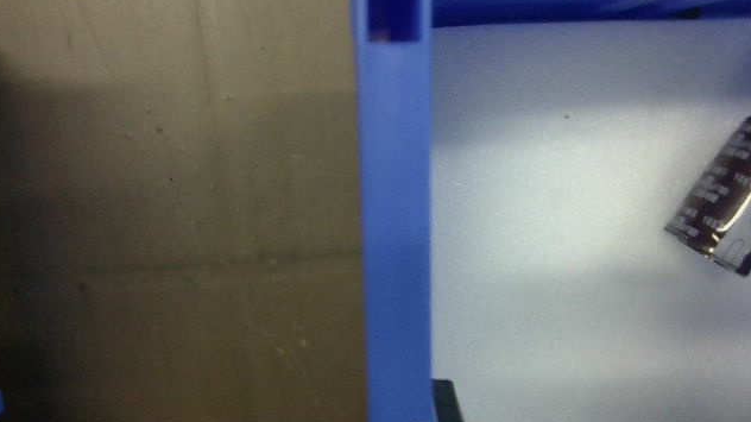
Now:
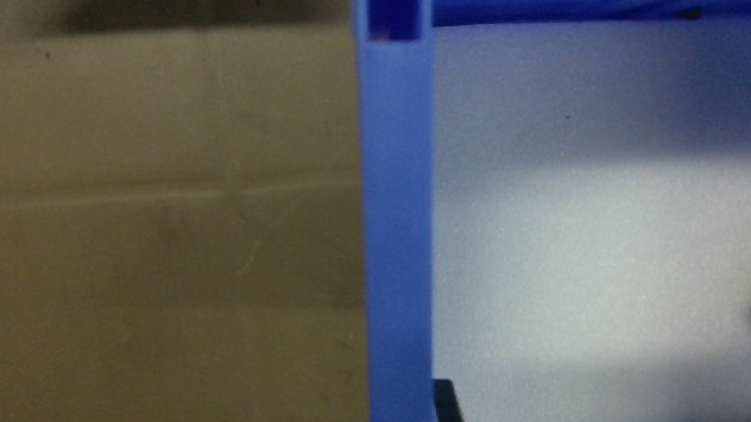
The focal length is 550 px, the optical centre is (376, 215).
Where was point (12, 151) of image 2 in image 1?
out of view
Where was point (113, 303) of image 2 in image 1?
out of view
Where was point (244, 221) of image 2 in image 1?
out of view
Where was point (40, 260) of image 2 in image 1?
out of view
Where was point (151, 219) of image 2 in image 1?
out of view
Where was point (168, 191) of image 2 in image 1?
out of view
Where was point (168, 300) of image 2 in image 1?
out of view
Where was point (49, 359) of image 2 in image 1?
out of view
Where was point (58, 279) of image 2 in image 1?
out of view
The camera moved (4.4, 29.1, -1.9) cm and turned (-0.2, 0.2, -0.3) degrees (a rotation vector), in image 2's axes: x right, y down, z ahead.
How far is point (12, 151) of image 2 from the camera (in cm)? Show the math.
Match in image 1: out of view, so can't triangulate
Depth ≈ 36.9 cm
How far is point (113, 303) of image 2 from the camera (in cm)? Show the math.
Match in image 1: out of view, so can't triangulate
Depth ≈ 39.2 cm
